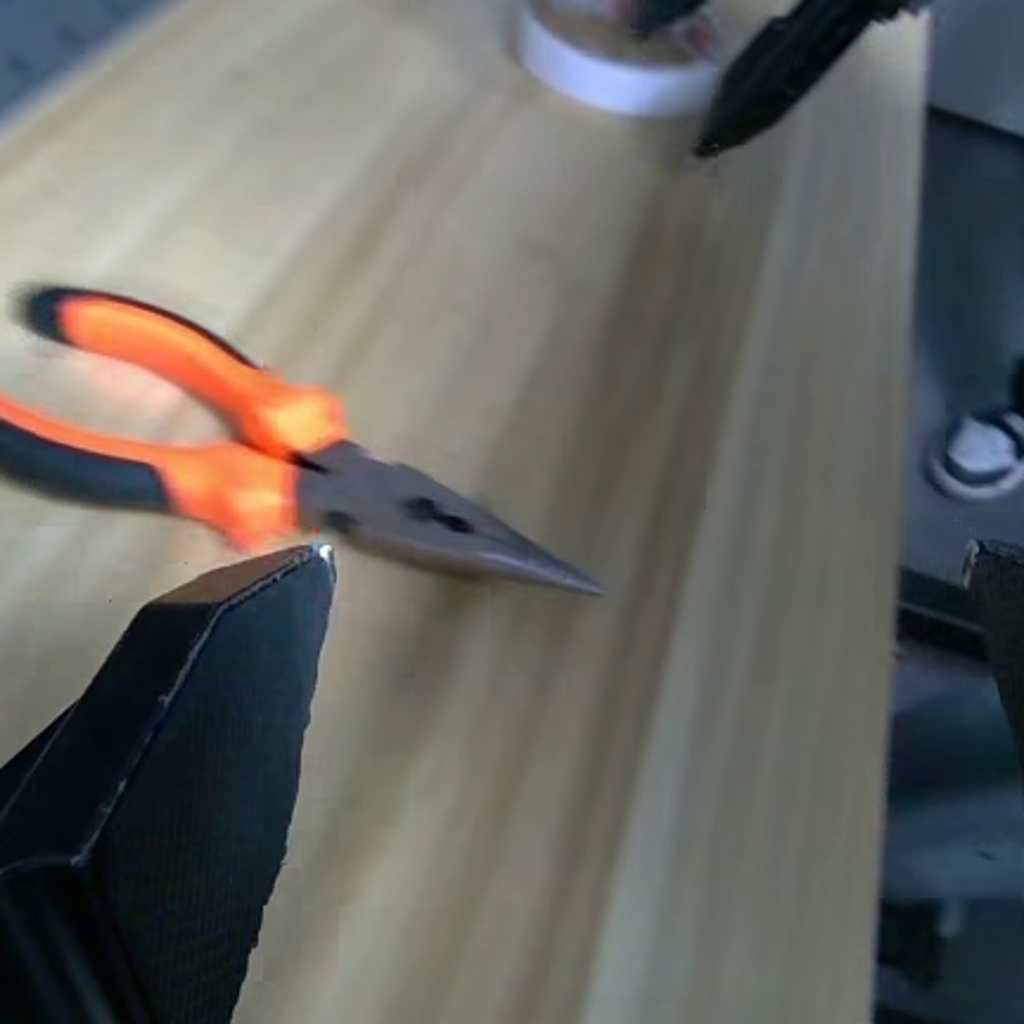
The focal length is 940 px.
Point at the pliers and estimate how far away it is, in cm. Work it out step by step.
Location: (295, 475)
Edge pixels: (239, 546), (285, 382)
Apparent span = sqrt((285 - 239)^2 + (546 - 382)^2) = 170 px
Real span ≈ 4.0 cm
Distance = focal length * real span / apparent span = 940 * 4.0 / 170 = 22.1 cm
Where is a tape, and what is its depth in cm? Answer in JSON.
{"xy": [574, 20], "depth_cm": 36.5}
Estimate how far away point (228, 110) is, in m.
0.307
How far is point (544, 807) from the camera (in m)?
0.189
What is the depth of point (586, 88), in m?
0.353
